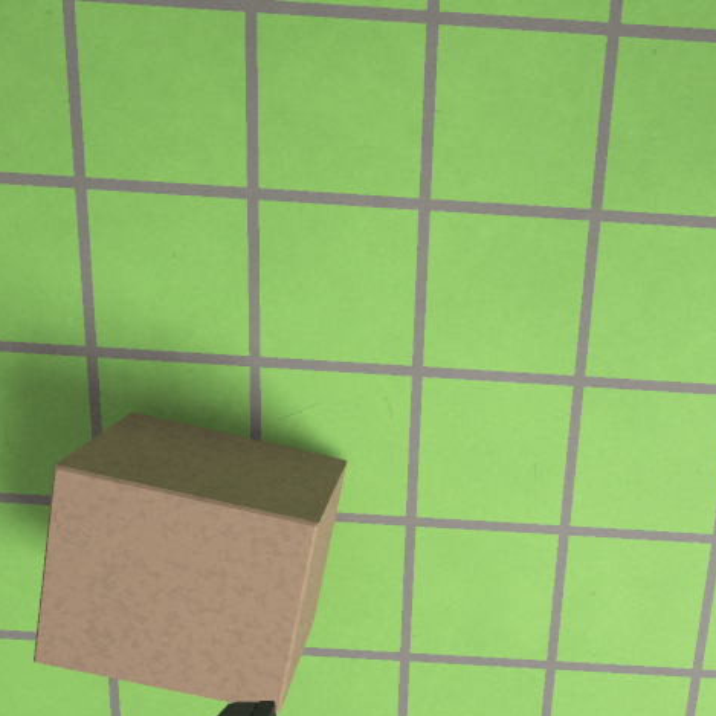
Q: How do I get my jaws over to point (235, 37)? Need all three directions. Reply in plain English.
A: For the tool tip to get to point (235, 37), move it 7.3 cm to the left, 11.6 cm up and 14.1 cm forward.
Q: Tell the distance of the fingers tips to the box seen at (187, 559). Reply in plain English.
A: The distance from the fingertips to the box seen at (187, 559) is 12.8 cm.
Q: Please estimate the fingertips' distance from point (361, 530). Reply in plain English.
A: The distance from the fingertips to point (361, 530) is 15.7 cm.
